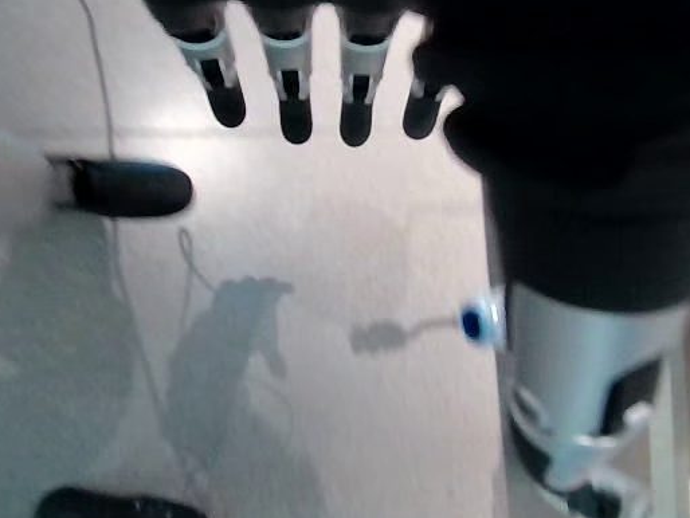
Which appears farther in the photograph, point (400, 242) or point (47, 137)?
point (400, 242)

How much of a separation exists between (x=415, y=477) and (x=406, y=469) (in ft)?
0.07

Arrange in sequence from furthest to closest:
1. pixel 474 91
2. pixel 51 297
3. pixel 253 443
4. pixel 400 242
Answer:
1. pixel 400 242
2. pixel 253 443
3. pixel 51 297
4. pixel 474 91

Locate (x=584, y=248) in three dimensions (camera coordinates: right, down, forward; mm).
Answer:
(69, -3, 121)

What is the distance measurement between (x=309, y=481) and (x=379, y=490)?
106 millimetres

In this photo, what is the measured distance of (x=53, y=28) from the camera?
48.5 cm

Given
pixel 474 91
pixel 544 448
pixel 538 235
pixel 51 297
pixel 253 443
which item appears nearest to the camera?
pixel 474 91

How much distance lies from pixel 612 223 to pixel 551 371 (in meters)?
0.07

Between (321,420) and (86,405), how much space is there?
0.28 m

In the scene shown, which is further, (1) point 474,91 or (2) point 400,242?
(2) point 400,242

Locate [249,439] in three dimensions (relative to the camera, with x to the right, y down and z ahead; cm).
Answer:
(-12.3, 23.2, 52.6)

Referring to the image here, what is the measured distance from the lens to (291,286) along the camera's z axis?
1.813 feet

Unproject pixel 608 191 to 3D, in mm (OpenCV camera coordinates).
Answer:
(60, -15, 97)

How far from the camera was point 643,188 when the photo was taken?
0.312 ft

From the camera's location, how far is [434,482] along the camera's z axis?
0.61 m

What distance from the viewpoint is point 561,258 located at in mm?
128

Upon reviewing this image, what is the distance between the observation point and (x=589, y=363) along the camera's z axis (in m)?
0.14

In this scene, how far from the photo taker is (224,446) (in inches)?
20.35

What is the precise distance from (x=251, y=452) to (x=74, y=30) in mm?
548

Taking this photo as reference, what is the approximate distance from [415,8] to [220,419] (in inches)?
20.99

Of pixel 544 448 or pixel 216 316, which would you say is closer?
pixel 544 448

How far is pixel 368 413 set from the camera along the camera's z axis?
57.8cm

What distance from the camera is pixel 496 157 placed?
0.345ft
